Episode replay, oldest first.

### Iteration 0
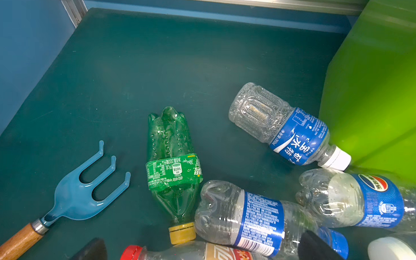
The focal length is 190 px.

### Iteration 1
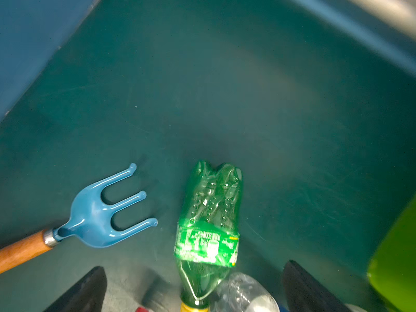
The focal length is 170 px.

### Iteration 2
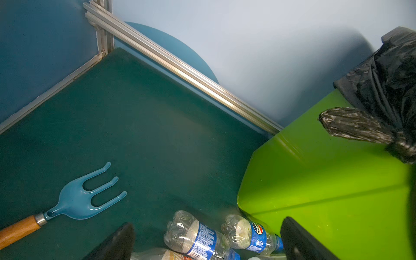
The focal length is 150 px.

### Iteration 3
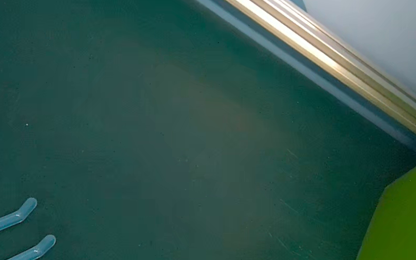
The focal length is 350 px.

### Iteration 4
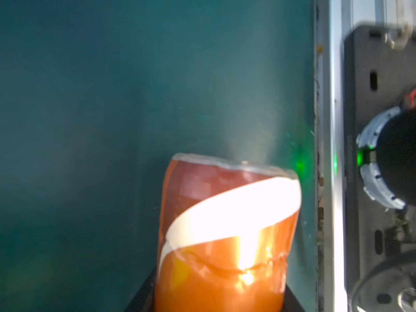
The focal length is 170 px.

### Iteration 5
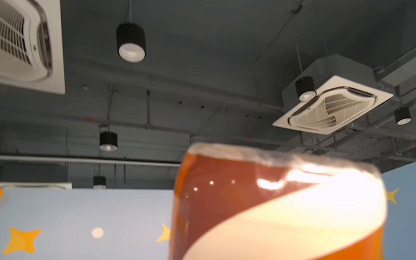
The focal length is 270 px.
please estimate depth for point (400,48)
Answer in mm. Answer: 2202 millimeters
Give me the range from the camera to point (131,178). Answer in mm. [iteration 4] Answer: 123 millimeters
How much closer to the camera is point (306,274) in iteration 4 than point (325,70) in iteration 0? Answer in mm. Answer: 260 millimeters
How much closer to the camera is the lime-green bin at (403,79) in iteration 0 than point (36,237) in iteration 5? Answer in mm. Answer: 351 millimeters
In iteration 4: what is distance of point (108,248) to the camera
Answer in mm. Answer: 115 millimeters
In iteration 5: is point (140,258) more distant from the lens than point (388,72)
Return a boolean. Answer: false
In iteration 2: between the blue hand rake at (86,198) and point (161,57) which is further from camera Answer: point (161,57)
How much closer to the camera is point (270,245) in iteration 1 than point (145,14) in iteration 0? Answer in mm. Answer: 215 millimeters
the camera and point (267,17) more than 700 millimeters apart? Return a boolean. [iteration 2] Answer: false
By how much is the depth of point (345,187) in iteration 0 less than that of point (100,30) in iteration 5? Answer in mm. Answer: 2076 millimeters
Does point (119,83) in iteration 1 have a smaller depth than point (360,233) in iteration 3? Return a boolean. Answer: true
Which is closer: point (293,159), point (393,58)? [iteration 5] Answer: point (293,159)
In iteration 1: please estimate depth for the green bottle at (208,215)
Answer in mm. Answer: 176 millimeters
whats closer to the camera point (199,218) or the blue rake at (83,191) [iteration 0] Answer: point (199,218)
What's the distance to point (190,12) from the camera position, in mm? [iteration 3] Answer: 484 millimeters
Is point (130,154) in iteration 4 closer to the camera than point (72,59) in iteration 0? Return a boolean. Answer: true
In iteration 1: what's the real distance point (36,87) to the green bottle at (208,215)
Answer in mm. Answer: 264 millimeters
